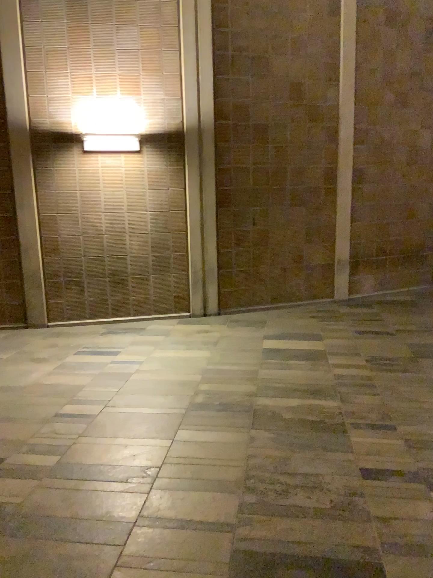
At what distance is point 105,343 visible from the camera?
4852 millimetres

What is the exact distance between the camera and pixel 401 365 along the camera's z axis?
13.2ft

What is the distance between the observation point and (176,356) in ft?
14.5

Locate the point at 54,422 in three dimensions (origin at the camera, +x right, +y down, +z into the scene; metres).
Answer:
(-1.06, 0.92, 3.15)

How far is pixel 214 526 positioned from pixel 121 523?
1.36 ft

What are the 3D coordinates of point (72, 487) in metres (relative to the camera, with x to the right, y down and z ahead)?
(-0.72, 1.04, 2.42)

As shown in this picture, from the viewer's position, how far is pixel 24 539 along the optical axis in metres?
2.06

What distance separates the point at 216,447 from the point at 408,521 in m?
1.09

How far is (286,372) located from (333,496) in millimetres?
1680

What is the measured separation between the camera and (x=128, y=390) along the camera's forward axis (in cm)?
365

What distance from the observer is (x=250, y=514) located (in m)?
2.18

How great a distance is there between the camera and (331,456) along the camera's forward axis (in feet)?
8.69

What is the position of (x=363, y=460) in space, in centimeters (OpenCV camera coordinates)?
(80, 96, 259)

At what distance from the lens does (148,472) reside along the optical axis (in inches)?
100

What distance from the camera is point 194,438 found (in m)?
2.90

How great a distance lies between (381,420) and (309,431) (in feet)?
1.63

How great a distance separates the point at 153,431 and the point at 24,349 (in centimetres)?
222
